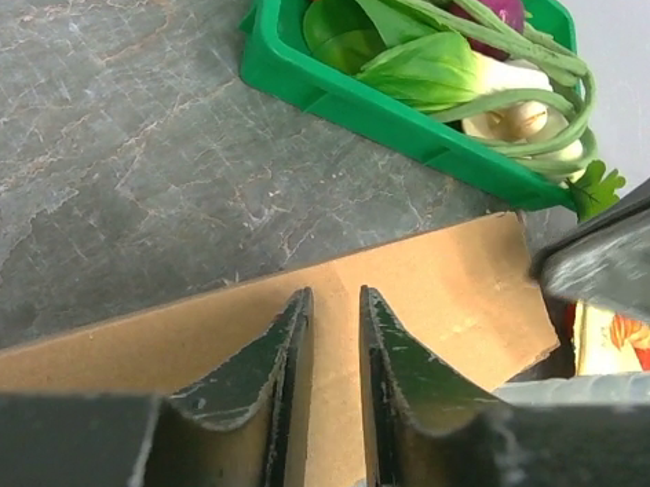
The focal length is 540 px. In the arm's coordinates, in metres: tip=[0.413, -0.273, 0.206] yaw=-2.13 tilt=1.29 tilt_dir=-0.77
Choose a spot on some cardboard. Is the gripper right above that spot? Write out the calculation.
Cardboard: pixel (453, 281)
Going straight down, the gripper lands at: (137, 370)
Offset right in the image ≈ 0.054 m
Offset up in the image ≈ 0.015 m
Image right, in the arm's axes = (cos(yaw), sin(yaw)) = (cos(-2.13), sin(-2.13)) = (-0.531, -0.848)
Image up, in the arm's axes = (-sin(yaw), cos(yaw)) = (0.848, -0.531)
Move = offset right × image right + offset up × image up = 0.054 × (-0.531, -0.848) + 0.015 × (0.848, -0.531) = (-0.016, -0.054) m
New position = tip + move = (0.413, -0.273) + (-0.016, -0.054) = (0.397, -0.327) m
Distance to move = √((-0.016)² + (-0.054)²) = 0.056 m
Lined up (within 0.02 m)? 0.056 ≥ 0.02, so no
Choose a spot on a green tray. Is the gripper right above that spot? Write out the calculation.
Green tray: pixel (280, 66)
Going straight down, the gripper lands at: (137, 370)
Offset right in the image ≈ 0.050 m
Offset up in the image ≈ 0.186 m
Image right, in the arm's axes = (cos(yaw), sin(yaw)) = (cos(-2.13), sin(-2.13)) = (-0.531, -0.848)
Image up, in the arm's axes = (-sin(yaw), cos(yaw)) = (0.848, -0.531)
Move = offset right × image right + offset up × image up = 0.050 × (-0.531, -0.848) + 0.186 × (0.848, -0.531) = (0.131, -0.141) m
New position = tip + move = (0.413, -0.273) + (0.131, -0.141) = (0.544, -0.414) m
Distance to move = √(0.131² + (-0.141)²) = 0.192 m
Lined up (within 0.02 m)? 0.192 ≥ 0.02, so no
